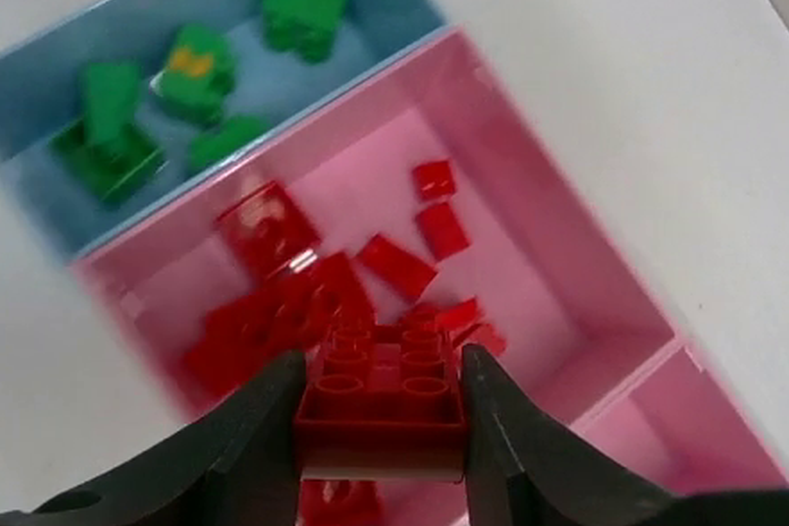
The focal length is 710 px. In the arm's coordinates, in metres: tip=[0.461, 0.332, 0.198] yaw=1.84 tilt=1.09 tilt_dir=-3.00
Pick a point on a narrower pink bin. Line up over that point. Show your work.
Narrower pink bin: pixel (598, 356)
Spot straight below the gripper: (385, 363)
Error right in the picture: about 0.119 m
Error up in the picture: about 0.013 m
Picture right, in the arm's axes = (cos(yaw), sin(yaw)) = (cos(1.84), sin(1.84)) = (-0.266, 0.964)
Picture up, in the arm's axes = (-sin(yaw), cos(yaw)) = (-0.964, -0.266)
Move = error right * picture right + error up * picture up = 0.119 * (-0.266, 0.964) + 0.013 * (-0.964, -0.266) = (-0.044, 0.111) m
Goal = tip + move = (0.461, 0.332) + (-0.044, 0.111) = (0.417, 0.443) m
Distance to move = sqrt((-0.044)^2 + 0.111^2) = 0.119 m
Lined up before moving (within 0.02 m)? 0.119 >= 0.02, so no
